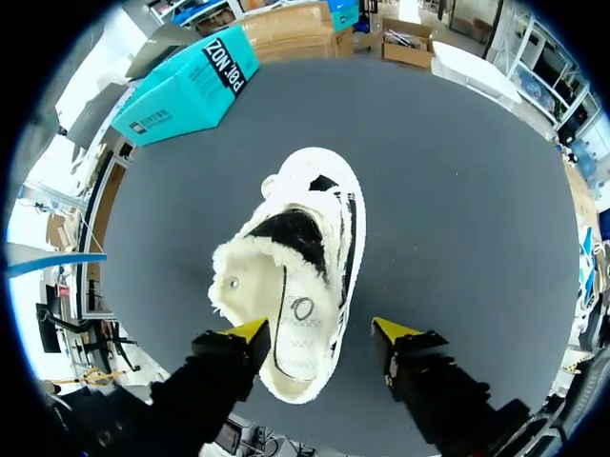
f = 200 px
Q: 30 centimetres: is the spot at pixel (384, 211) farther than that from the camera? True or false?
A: false
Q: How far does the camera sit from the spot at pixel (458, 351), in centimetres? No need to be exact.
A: 17 centimetres
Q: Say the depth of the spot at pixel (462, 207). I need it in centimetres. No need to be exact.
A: 20 centimetres
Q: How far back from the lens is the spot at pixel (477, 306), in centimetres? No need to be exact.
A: 18 centimetres
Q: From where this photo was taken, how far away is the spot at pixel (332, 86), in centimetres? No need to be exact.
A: 27 centimetres
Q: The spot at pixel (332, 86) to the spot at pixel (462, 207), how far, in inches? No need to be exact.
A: 11 inches
